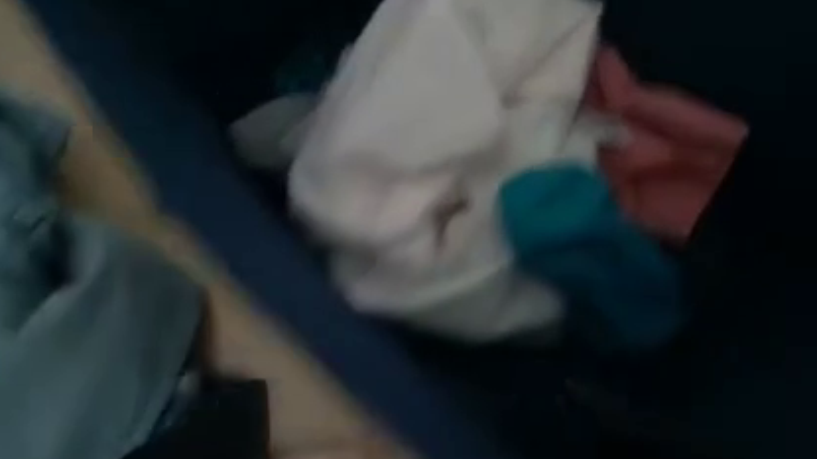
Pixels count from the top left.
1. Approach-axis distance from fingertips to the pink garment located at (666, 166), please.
about 0.300m
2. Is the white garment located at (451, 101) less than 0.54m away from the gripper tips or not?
yes
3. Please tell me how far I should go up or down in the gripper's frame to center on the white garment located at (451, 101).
up: 0.035m
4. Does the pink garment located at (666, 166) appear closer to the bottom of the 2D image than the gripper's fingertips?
no
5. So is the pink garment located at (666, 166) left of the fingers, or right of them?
right
